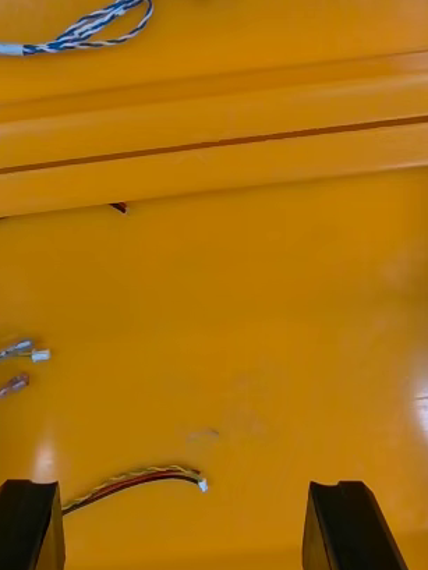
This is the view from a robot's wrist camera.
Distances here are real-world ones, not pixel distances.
The spot at pixel (89, 197) lies at a distance from the spot at pixel (131, 172) of about 17 mm.
The spot at pixel (163, 160) lies at a distance from the spot at pixel (331, 326) of about 141 mm.
The spot at pixel (184, 537) lies at a distance from the spot at pixel (155, 276) of about 160 mm.
The camera sees the spot at pixel (89, 197) at a depth of 185 mm.
Relative to the camera, the spot at pixel (131, 172) sits at a depth of 183 mm.
